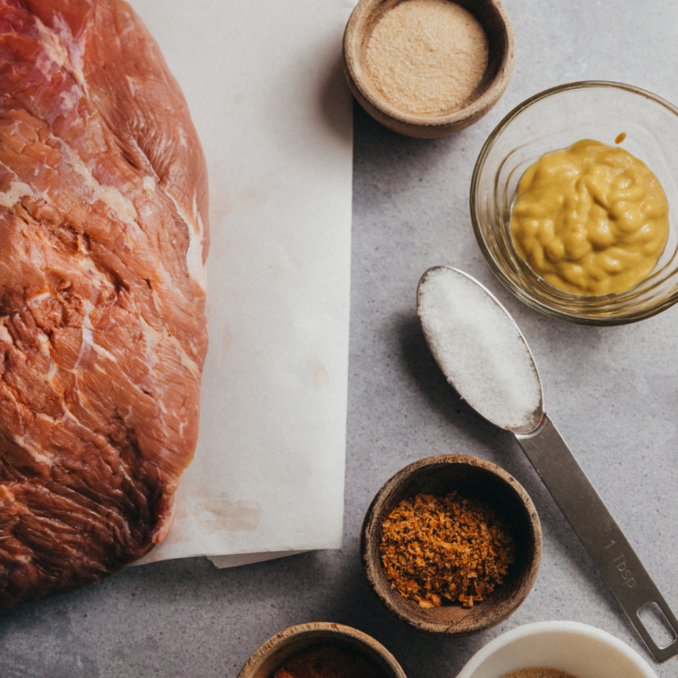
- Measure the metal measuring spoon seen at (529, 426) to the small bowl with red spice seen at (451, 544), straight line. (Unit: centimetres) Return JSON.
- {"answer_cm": 4.8}
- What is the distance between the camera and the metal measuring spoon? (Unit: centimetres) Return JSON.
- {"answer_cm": 28.9}
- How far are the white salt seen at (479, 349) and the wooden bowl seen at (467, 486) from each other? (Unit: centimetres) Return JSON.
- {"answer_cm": 4.5}
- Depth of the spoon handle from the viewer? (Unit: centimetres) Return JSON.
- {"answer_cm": 28.6}
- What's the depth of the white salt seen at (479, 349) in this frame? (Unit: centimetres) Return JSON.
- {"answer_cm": 28.9}
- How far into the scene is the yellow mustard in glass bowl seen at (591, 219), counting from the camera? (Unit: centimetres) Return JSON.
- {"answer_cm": 27.6}
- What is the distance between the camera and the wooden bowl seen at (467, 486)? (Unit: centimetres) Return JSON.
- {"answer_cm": 28.0}
